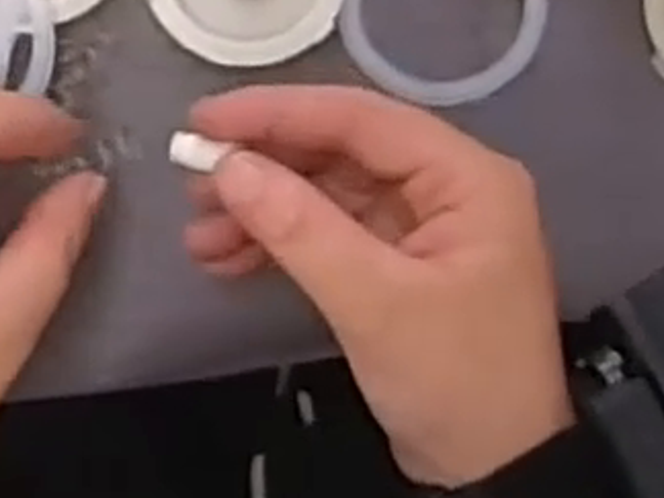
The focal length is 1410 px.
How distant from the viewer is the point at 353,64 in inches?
15.45

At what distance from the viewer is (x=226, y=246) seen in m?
0.35

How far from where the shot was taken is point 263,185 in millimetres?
330

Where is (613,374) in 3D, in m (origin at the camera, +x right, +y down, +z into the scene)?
(0.066, 0.029, 0.328)

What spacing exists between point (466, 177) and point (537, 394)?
54mm

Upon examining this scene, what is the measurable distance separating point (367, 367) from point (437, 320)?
0.84 inches

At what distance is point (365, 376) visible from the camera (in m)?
0.33

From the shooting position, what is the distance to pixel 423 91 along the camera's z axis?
1.273 ft

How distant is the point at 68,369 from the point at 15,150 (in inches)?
2.85

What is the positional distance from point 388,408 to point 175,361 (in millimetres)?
86

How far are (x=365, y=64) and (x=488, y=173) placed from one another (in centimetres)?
7.4

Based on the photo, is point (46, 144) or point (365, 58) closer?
point (46, 144)

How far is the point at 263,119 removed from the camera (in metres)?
0.33

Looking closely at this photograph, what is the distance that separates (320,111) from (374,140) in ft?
0.05

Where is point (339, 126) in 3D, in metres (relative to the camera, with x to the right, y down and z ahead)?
(0.002, -0.029, 0.332)

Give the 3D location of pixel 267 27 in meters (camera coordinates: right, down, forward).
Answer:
(-0.017, -0.059, 0.384)

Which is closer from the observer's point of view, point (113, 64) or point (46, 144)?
point (46, 144)

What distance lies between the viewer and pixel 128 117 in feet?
1.28

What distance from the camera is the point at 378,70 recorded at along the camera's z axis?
1.281 ft

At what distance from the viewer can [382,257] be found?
31.9 cm
